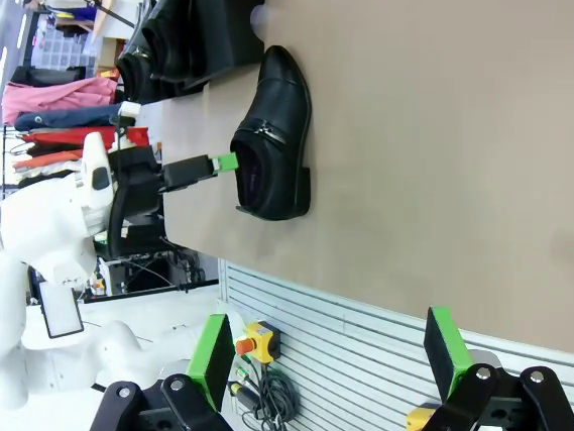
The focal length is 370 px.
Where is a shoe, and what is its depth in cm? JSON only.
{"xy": [273, 131], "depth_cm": 49.5}
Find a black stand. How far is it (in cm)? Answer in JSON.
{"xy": [227, 25], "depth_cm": 54.3}
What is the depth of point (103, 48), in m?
5.18
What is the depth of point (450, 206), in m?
0.38
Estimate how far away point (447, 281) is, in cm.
38.5
